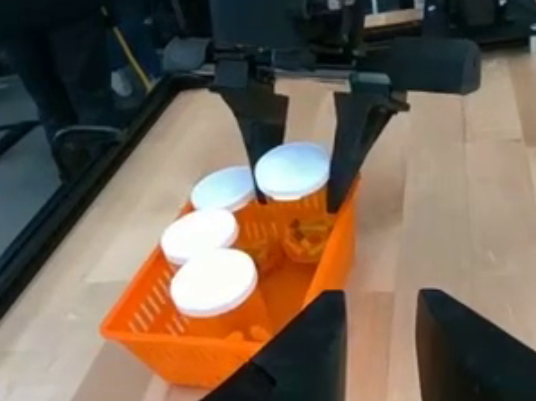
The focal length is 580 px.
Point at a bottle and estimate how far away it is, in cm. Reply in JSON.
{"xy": [292, 173], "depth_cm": 35.1}
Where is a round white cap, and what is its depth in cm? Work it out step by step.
Position in the image: (204, 231)
Endpoints: (163, 247), (235, 219)
Size in pixels = √((235 - 163)² + (247 - 219)²) = 77 px
Real size ≈ 4.5 cm
Distance = focal length · real size / size in pixels = 580 · 4.5 / 77 = 33.9 cm
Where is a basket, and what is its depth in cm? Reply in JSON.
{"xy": [187, 360], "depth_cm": 31.1}
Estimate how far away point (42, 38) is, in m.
1.357
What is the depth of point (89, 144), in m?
0.584
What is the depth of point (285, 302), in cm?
37.3
